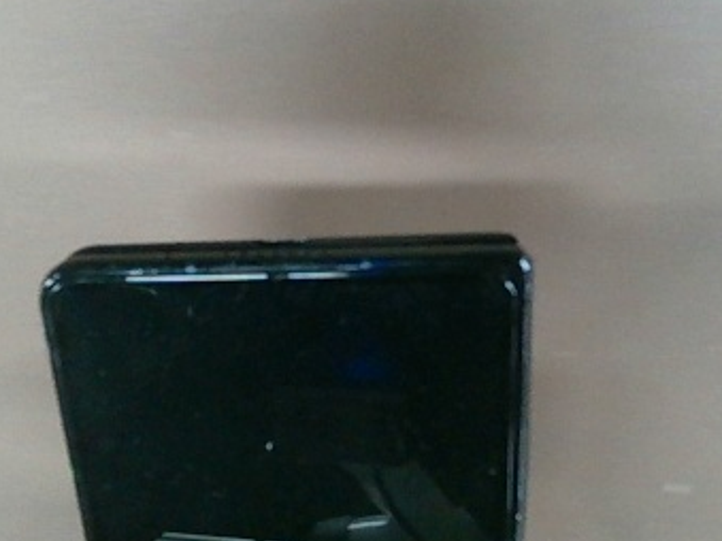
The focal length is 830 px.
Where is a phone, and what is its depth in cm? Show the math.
Pixel: (297, 412)
Edges: (84, 514), (520, 514)
Size in pixels = 520 - 84 = 436 px
Actual size ≈ 7.0 cm
Depth = focal length · actual size / size in pixels = 830 · 7.0 / 436 = 13.3 cm
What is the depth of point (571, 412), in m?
0.21
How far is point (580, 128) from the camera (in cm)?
18.5
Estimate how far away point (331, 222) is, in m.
0.20
